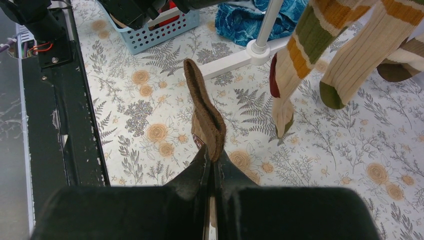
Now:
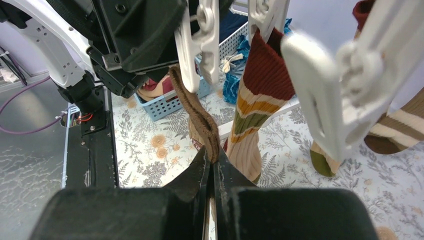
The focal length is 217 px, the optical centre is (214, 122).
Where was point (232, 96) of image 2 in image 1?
[227, 28]
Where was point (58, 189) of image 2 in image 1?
[20, 131]
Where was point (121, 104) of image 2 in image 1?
[90, 34]
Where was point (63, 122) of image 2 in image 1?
[12, 53]
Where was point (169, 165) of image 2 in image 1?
[155, 104]
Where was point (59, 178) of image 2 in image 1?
[17, 118]
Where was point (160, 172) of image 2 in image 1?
[145, 111]
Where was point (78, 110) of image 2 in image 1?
[32, 37]
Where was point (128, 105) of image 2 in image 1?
[99, 35]
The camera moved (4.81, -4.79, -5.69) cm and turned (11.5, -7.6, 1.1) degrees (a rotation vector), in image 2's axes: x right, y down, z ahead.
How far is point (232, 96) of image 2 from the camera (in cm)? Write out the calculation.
Match in image 1: (227, 28)
Lens distortion: small
Without the rotation = (227, 28) rotated by (-11.5, 7.6, -1.1) degrees = (253, 75)
Disparity in x = 253 - 232 = 21 px
Pixels from centre = 253 - 214 = 39 px
Depth = (focal length · move right - pixels from centre · move ahead) / disparity = (217 · 4.81 - 39 · (-5.69)) / 21 = (1043.77 - (-221.91)) / 21 = 1265.68 / 21 = 60.3 cm
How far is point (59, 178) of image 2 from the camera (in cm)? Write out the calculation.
Match in image 1: (17, 118)
Lens distortion: small
Without the rotation = (17, 118) rotated by (-11.5, 7.6, -1.1) degrees = (62, 163)
Disparity in y = 163 - 178 = -15 px
Pixels from centre = 163 - 122 = 41 px
Depth = (focal length · move down - pixels from centre · move ahead) / disparity = (217 · (-4.79) - 41 · (-5.69)) / (-15) = (-1039.43 - (-233.29)) / (-15) = -806.14 / (-15) = 53.7 cm
